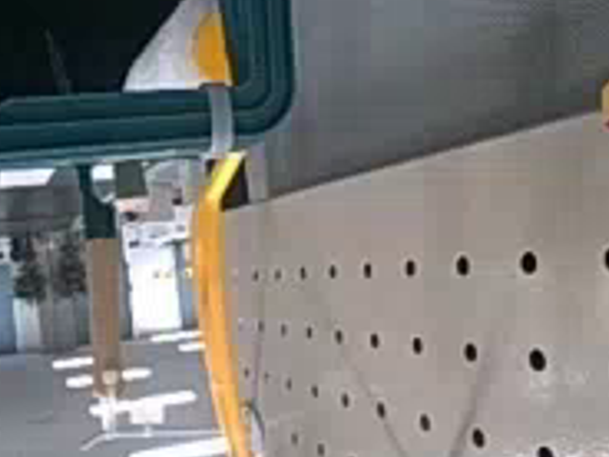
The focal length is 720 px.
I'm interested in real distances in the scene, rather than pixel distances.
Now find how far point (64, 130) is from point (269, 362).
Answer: 27.1 cm
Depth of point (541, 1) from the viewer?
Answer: 26.4 cm
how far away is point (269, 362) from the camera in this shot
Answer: 39.9 cm
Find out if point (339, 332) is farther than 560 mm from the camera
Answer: no
